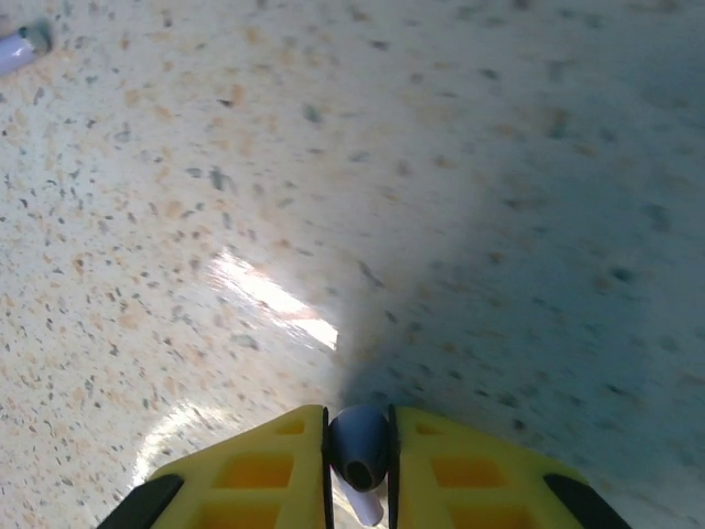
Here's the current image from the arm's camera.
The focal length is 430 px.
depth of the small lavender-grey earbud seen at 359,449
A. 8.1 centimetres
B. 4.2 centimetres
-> A.
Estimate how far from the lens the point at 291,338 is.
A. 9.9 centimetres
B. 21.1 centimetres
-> A.
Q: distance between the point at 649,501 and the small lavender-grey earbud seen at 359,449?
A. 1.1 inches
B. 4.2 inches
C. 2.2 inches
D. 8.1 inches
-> C.
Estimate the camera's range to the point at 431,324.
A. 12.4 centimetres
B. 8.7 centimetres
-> B.
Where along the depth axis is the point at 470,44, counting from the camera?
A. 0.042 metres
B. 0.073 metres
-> B.
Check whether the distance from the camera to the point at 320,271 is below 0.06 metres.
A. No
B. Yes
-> A.
